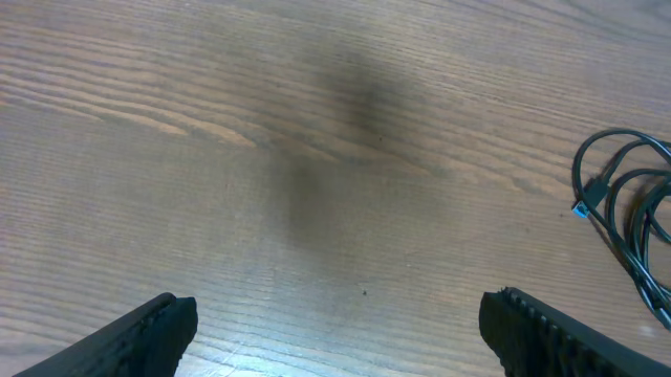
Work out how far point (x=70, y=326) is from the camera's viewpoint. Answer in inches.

Roughly 10.0 inches from the viewpoint.

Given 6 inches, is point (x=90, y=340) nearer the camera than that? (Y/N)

Y.

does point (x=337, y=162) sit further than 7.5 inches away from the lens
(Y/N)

Y.

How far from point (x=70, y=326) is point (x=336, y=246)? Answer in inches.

Around 8.3 inches, point to point.

